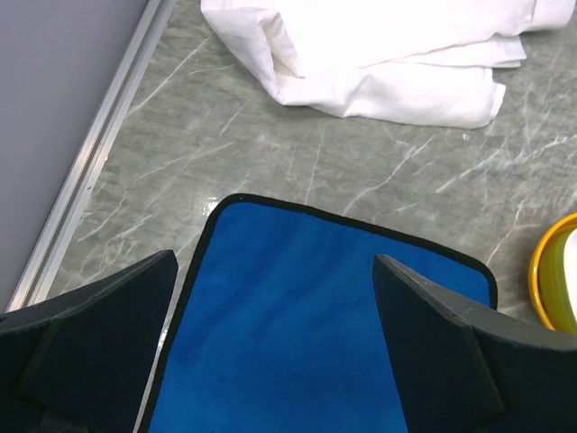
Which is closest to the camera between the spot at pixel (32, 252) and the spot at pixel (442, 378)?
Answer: spot at pixel (442, 378)
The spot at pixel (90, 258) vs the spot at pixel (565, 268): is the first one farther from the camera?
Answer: Yes.
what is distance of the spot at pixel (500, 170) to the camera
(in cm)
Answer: 35.1
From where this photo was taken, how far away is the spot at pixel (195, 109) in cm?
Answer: 34.2
